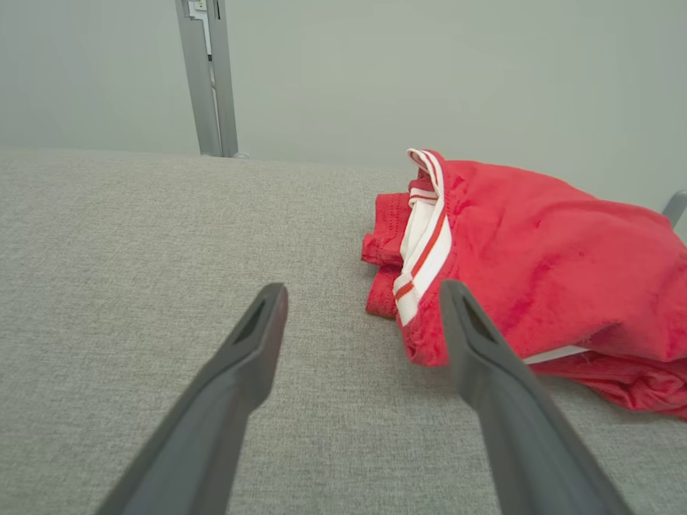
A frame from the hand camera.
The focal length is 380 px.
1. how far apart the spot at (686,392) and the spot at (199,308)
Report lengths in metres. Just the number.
0.263
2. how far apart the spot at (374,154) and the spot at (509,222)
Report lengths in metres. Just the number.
0.566
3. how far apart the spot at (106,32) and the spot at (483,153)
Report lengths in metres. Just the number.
0.696
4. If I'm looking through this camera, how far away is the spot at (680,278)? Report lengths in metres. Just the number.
0.193
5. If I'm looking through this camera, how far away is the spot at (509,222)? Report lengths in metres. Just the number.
0.221
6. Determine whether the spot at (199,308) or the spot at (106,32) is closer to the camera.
spot at (199,308)
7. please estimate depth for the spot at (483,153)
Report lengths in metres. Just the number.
0.747
